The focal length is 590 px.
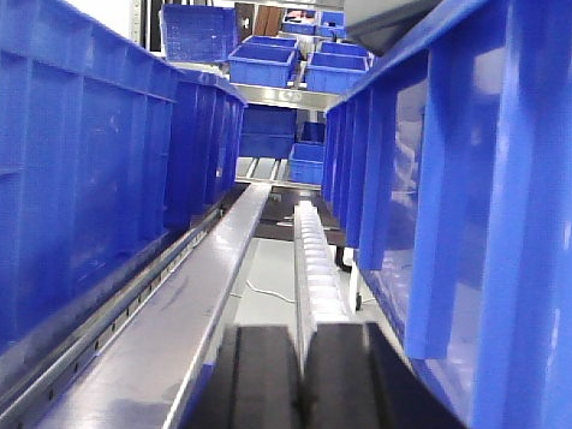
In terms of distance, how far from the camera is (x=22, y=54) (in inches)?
9.91

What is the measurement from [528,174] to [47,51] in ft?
0.710

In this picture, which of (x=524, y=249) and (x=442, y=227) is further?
(x=442, y=227)

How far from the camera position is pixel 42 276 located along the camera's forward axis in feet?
0.988

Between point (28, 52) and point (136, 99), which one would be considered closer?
point (28, 52)

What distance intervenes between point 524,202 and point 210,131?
0.570 metres

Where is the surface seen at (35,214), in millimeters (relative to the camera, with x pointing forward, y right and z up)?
(284, -118, 0)

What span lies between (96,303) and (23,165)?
0.149 m

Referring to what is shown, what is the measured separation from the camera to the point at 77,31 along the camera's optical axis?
0.295 metres

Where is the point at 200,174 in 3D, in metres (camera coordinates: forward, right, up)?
(0.682, -0.098, 0.045)

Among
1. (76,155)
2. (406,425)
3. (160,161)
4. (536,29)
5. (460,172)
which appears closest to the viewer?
(406,425)

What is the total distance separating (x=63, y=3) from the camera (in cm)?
26.5

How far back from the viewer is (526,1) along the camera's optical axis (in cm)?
15.4

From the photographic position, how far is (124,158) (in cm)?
42.0

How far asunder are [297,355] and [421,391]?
2.3 centimetres

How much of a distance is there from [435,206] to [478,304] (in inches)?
2.11

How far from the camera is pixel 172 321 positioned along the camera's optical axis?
0.314 m

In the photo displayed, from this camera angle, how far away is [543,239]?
0.160m

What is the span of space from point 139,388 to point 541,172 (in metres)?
0.172

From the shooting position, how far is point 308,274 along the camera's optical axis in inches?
18.88

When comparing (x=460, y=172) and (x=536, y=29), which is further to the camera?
(x=460, y=172)

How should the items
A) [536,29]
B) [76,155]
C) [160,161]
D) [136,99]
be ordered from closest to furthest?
1. [536,29]
2. [76,155]
3. [136,99]
4. [160,161]

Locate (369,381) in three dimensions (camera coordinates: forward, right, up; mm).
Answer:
(90, 13, -25)
